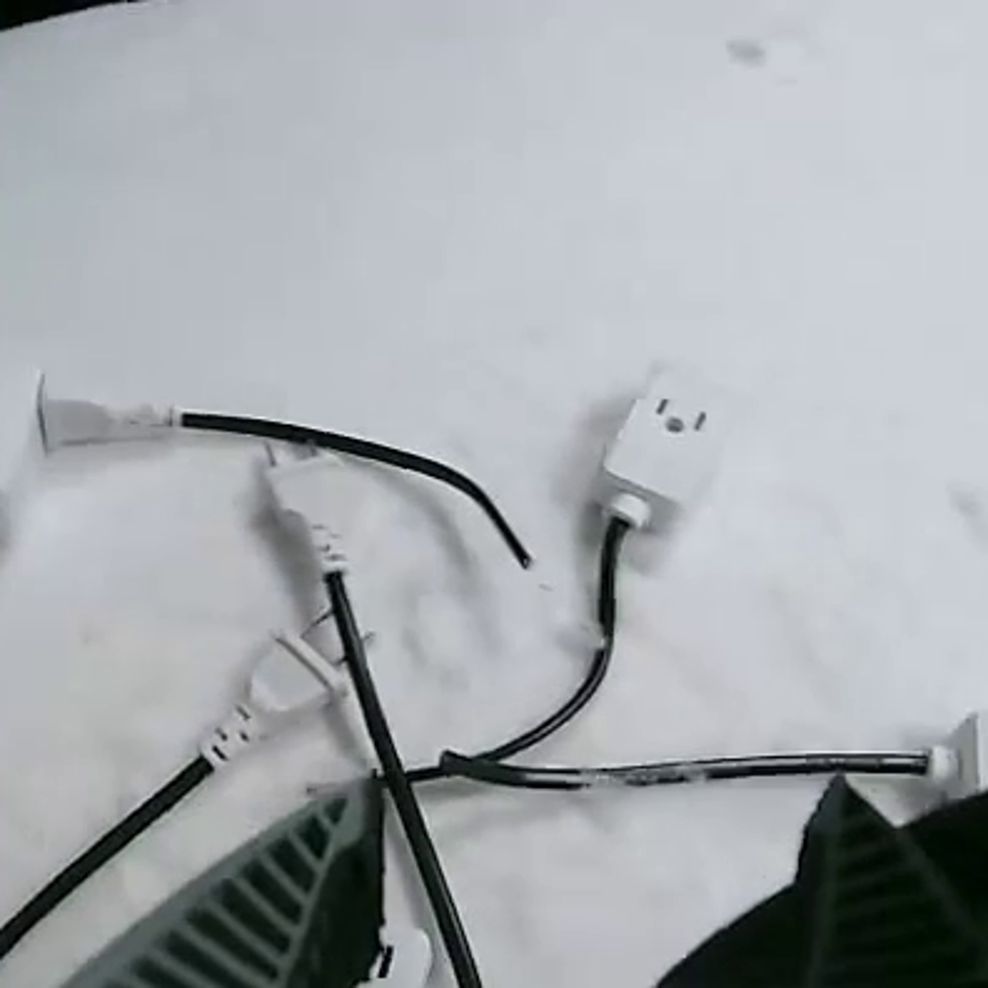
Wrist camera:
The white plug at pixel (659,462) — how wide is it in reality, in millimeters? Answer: Something like 29 millimetres.
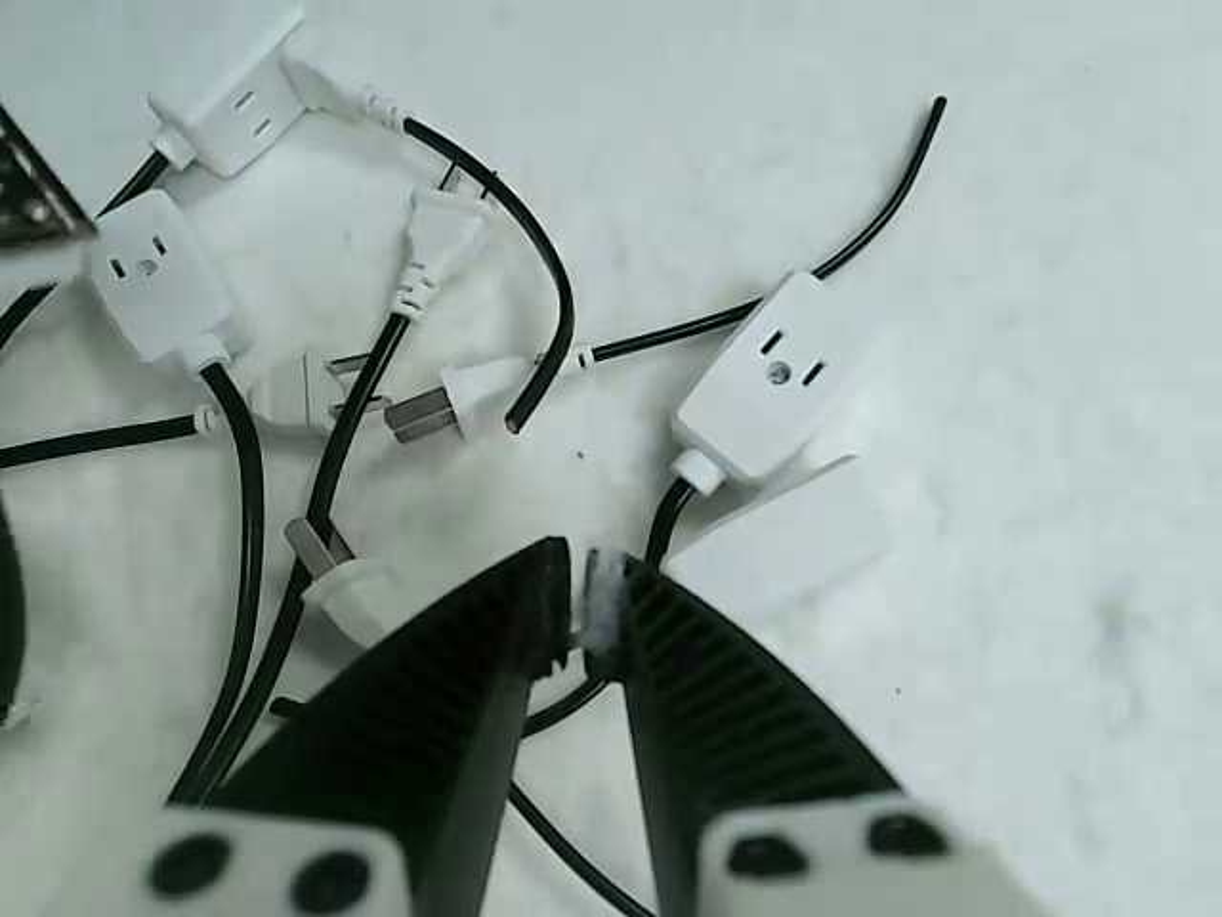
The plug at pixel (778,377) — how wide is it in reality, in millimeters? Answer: Something like 29 millimetres.
